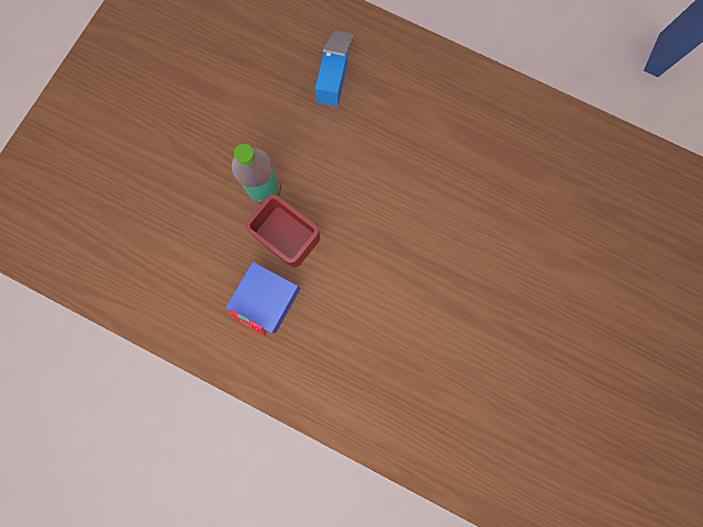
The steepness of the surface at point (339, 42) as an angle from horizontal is 35°.
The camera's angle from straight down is 9°.
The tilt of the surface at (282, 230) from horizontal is 0°.
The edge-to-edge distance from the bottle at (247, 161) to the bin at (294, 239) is 0.007 m.
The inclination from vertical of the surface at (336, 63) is 90°.
